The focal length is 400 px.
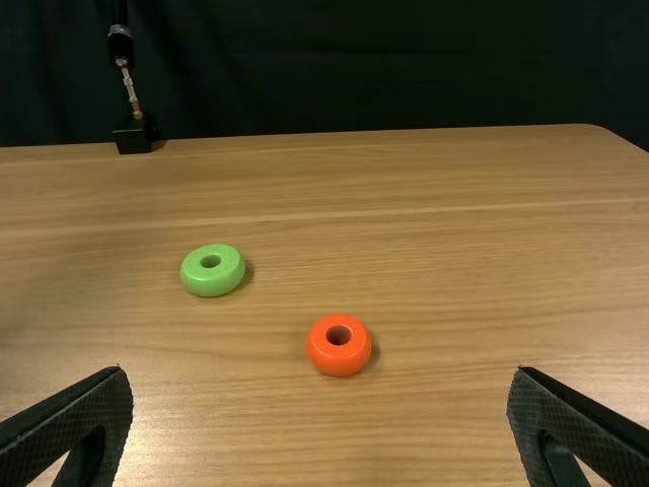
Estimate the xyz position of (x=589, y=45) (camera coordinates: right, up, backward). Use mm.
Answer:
(429, 316, -614)

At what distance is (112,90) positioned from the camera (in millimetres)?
656

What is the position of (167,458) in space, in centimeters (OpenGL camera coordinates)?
(-8.5, -12.0, -22.0)

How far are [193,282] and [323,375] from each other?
0.424ft

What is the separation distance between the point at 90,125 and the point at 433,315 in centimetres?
68.1

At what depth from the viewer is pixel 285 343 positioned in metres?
0.283

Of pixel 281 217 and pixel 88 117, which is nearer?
pixel 281 217

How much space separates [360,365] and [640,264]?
0.278 m

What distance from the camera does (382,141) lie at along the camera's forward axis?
0.567 meters

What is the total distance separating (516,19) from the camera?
59.8cm

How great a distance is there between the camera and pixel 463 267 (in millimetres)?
345

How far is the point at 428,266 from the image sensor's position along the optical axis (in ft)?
1.140

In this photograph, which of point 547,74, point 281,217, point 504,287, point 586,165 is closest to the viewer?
point 504,287

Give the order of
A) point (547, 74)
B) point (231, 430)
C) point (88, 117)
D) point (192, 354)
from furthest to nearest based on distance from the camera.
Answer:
point (88, 117) → point (547, 74) → point (192, 354) → point (231, 430)

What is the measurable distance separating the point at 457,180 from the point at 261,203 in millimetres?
235

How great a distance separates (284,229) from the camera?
397mm

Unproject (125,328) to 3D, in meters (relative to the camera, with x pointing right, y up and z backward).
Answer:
(-0.147, -0.063, -0.298)

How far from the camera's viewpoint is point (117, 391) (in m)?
0.090

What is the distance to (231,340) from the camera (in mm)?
287

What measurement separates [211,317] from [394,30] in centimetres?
53.8

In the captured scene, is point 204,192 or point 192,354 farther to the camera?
point 204,192

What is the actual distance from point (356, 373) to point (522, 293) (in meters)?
0.158
